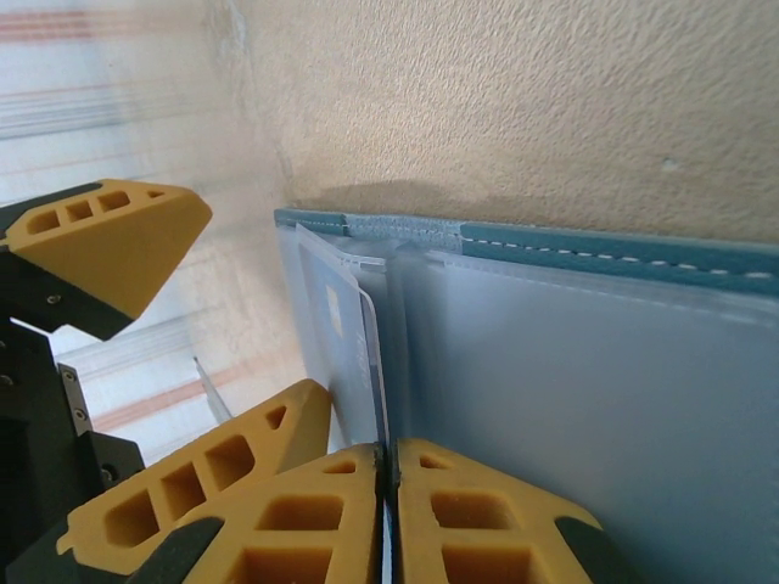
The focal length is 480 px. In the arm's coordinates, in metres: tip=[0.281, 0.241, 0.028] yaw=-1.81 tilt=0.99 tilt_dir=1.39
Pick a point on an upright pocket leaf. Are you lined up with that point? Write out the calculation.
Upright pocket leaf: at (335, 329)
Spot straight below the gripper: (431, 440)
Gap right in the picture ≈ -0.035 m
Gap up in the picture ≈ 0.009 m
Picture right, in the arm's axes = (cos(yaw), sin(yaw)) = (cos(-1.81), sin(-1.81)) = (-0.237, -0.972)
Picture up, in the arm's axes = (-sin(yaw), cos(yaw)) = (0.972, -0.237)
Move = gap right × picture right + gap up × picture up = -0.035 × (-0.237, -0.972) + 0.009 × (0.972, -0.237) = (0.017, 0.032) m
Target = tip + move = (0.281, 0.241) + (0.017, 0.032) = (0.298, 0.273) m
Length of the move = √(0.017² + 0.032²) = 0.036 m
Lined up (within 0.02 m)? 0.036 ≥ 0.02, so no
